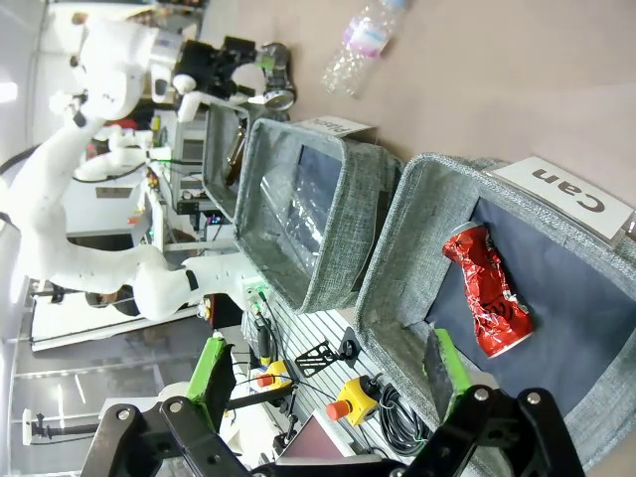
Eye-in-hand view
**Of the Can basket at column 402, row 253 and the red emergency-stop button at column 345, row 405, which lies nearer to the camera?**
the Can basket

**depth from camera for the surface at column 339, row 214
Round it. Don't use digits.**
thirty-nine centimetres

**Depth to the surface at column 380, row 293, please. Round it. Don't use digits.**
forty-one centimetres

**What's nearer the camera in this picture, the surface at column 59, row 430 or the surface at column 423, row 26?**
the surface at column 423, row 26

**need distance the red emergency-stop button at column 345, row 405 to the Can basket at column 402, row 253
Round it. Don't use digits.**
forty-four centimetres

